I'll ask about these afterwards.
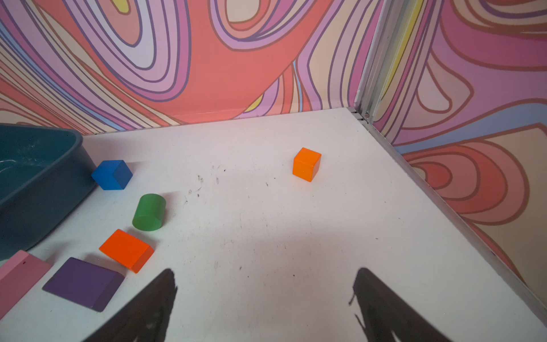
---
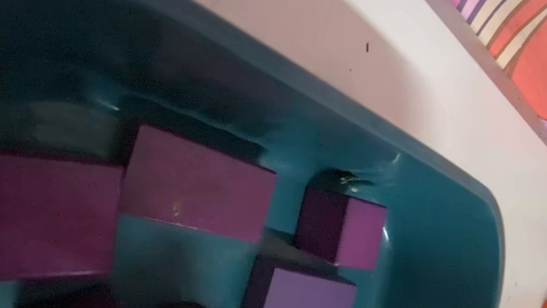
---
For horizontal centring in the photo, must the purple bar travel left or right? right
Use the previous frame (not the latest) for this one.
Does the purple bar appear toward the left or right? left
